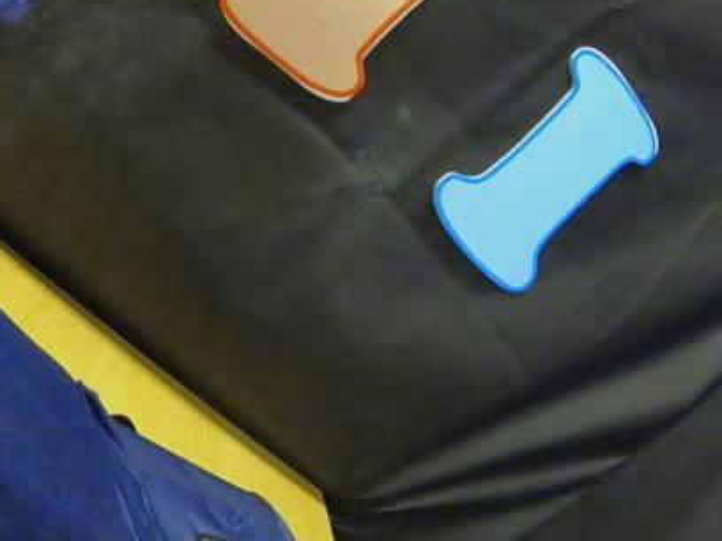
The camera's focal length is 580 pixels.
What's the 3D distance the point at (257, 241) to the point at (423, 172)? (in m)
0.171 m
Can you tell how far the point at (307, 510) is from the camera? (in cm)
59.7 cm
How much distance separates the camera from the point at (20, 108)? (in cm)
43.1 cm
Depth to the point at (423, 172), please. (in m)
0.520 m
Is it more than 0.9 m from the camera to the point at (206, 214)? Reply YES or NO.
NO
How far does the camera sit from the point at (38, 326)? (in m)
0.436 m
